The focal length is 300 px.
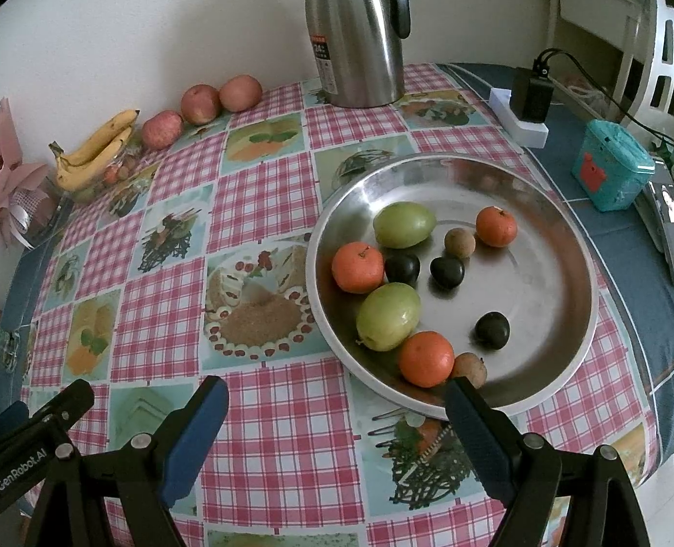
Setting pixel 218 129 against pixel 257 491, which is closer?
pixel 257 491

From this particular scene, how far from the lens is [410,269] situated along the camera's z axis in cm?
21.7

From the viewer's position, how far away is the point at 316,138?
1.177ft

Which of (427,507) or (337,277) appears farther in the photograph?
(337,277)

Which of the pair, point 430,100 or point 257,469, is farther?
point 430,100

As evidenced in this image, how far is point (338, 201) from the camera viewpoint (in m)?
0.250

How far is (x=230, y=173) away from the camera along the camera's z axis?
35.7 cm

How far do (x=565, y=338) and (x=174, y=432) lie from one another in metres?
0.242

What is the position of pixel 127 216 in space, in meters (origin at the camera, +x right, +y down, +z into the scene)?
(-0.316, -0.093, 0.367)

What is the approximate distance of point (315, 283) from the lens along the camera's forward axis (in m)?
0.214

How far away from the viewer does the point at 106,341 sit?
26.1 cm

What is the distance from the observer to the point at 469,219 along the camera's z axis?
10.15 inches

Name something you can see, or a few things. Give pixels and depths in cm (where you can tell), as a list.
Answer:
- plug (525, 110): 27.3 cm
- round steel plate (557, 218): 21.2 cm
- steel thermos jug (355, 32)
- teal box (611, 166)

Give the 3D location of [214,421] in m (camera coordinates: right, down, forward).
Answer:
(-0.043, 0.051, 0.089)

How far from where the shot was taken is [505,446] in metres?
0.061

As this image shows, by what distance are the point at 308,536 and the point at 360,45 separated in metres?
0.508

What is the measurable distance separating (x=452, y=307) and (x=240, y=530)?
237 millimetres

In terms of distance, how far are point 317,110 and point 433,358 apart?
39.3 cm
